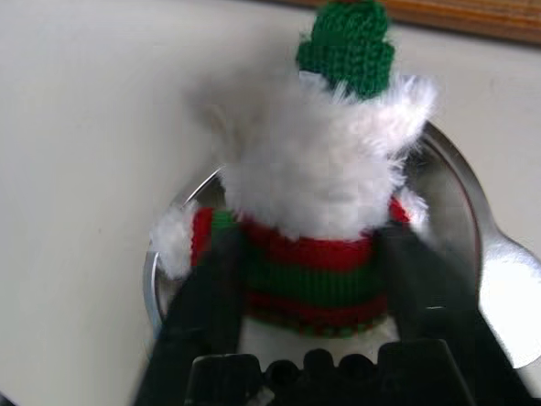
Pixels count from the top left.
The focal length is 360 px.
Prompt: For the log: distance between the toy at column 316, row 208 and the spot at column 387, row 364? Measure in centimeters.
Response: Roughly 4.3cm

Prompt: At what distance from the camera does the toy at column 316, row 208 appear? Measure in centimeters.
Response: Roughly 9.5cm

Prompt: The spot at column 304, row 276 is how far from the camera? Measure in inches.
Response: Roughly 4.0in

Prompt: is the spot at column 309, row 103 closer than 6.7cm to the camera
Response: No

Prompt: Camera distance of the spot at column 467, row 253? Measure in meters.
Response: Roughly 0.132m

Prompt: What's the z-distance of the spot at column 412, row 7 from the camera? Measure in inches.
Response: Roughly 6.5in

